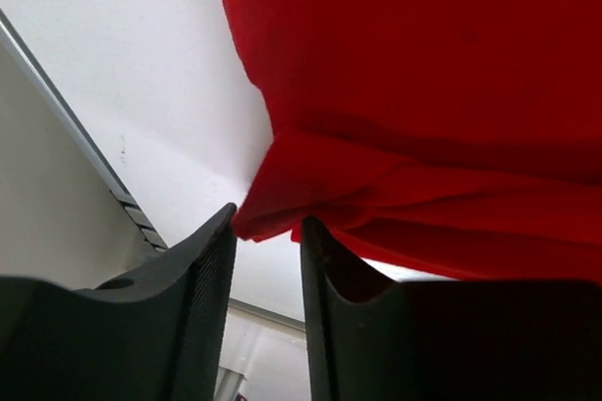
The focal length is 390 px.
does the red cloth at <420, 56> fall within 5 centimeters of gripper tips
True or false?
False
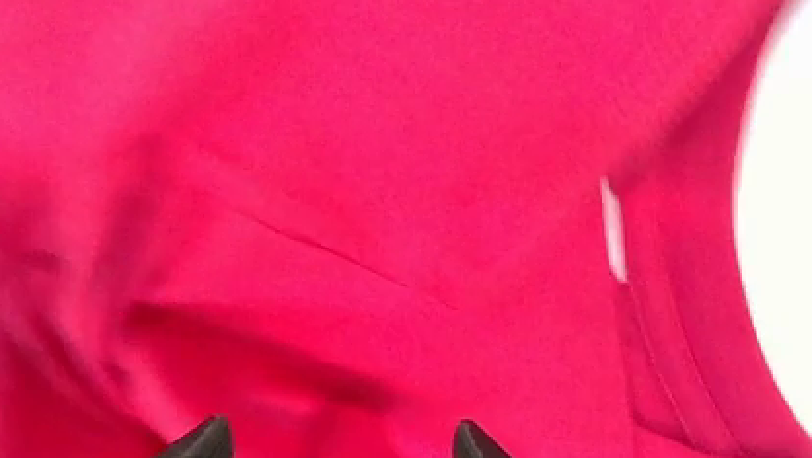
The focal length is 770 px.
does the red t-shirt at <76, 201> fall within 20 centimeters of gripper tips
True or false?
True
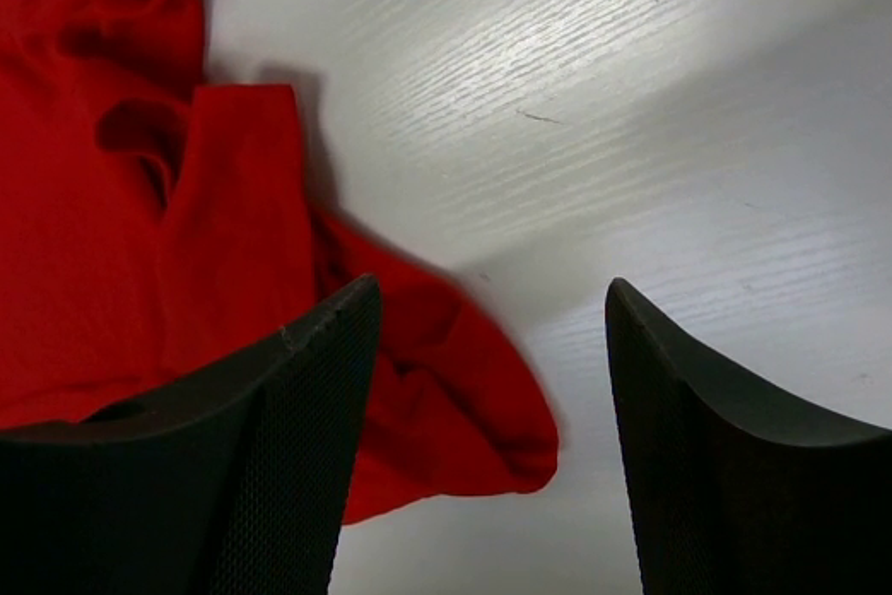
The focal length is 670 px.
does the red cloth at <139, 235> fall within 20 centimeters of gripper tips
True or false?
False
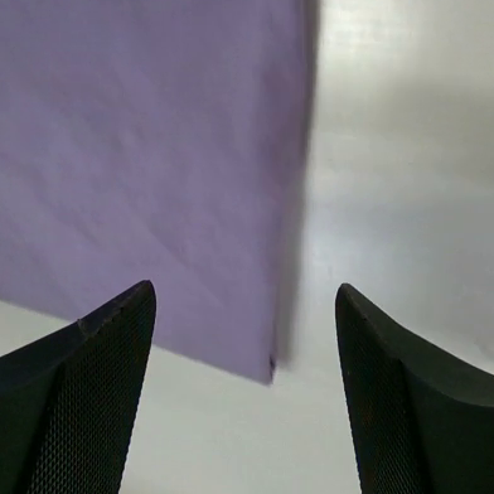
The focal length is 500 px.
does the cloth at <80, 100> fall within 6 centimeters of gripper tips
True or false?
False
